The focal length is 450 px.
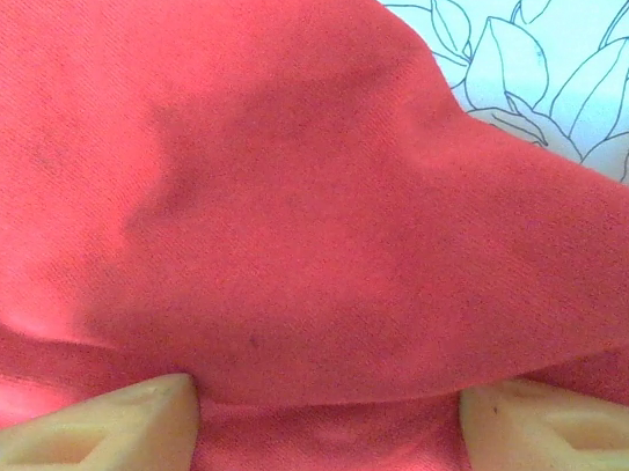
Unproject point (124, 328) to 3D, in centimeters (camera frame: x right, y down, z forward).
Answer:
(-3.8, 1.8, 9.1)

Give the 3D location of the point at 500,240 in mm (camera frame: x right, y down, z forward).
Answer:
(33, 1, 79)

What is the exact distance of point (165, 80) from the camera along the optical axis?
0.084 meters

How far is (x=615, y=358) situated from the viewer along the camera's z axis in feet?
0.280

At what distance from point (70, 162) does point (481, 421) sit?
93mm

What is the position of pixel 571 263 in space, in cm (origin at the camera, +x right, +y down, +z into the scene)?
(4.5, 0.5, 7.7)

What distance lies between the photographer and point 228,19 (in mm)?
81

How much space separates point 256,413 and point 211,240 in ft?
0.122

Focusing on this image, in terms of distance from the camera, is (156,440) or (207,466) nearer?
(156,440)

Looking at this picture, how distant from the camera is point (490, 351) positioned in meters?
0.083

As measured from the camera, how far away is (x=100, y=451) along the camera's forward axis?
64 mm

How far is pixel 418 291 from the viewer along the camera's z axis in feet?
0.278

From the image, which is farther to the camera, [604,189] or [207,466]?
[207,466]

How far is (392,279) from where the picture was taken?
86 millimetres

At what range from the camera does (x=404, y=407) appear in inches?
3.63

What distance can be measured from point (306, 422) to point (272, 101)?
6.4cm

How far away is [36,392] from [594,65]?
126 mm

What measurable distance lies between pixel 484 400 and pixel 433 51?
0.064 meters

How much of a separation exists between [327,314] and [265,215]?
0.88 inches

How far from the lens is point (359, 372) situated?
3.43 inches
